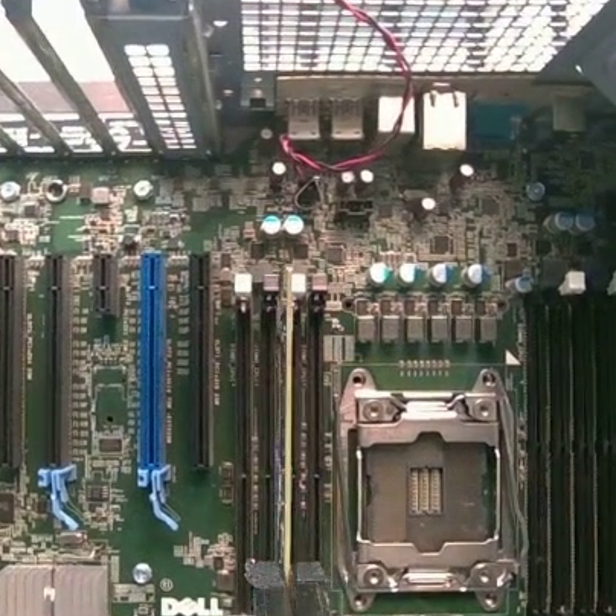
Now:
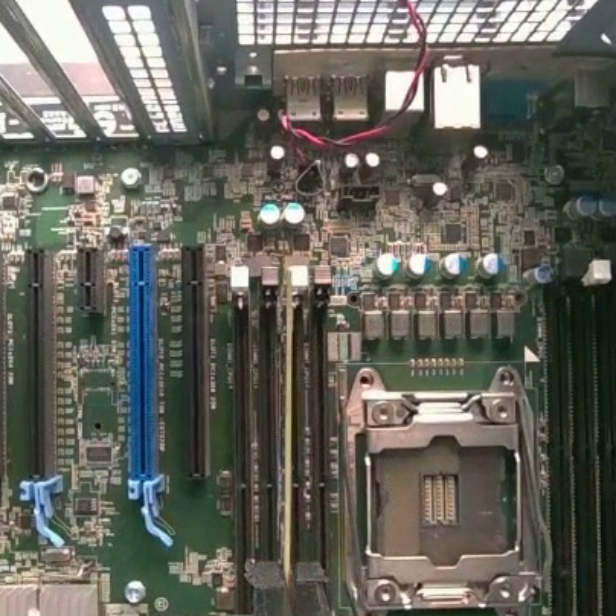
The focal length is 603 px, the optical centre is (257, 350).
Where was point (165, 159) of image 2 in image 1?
[175, 172]
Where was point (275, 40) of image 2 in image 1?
[278, 67]
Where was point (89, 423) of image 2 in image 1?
[101, 416]
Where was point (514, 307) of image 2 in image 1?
[497, 314]
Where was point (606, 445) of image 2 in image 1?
[580, 444]
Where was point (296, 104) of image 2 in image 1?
[297, 124]
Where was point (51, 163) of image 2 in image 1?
[69, 175]
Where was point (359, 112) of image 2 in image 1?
[354, 131]
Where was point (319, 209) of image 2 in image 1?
[317, 221]
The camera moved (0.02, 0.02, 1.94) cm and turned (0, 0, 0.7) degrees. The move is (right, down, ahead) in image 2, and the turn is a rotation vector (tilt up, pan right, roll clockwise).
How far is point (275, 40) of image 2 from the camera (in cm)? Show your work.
Match in image 1: (278, 67)
Lens distortion: small
With the camera's turn undone = (278, 67) rotated by (0, 0, -0.7) degrees = (275, 67)
Disparity in y = 67 - 40 = 27 px
Pixels from centre = 67 - 350 = -283 px
Depth = (focal length * move down - pixels from centre * move ahead) / disparity = (603 * 0.02 - (-283) * 1.94) / 27 = (12.06 - (-549.02)) / 27 = 561.08 / 27 = 20.8 cm
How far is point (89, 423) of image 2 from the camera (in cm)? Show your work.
Match in image 1: (101, 416)
Lens distortion: small
With the camera's turn undone = (101, 416) rotated by (0, 0, -0.7) degrees = (102, 418)
Disparity in x = 102 - 89 = 13 px
Pixels from centre = 102 - 257 = -155 px
Depth = (focal length * move right - pixels from centre * move ahead) / disparity = (603 * 0.02 - (-155) * 1.94) / 13 = (12.06 - (-300.7)) / 13 = 312.76 / 13 = 24.1 cm
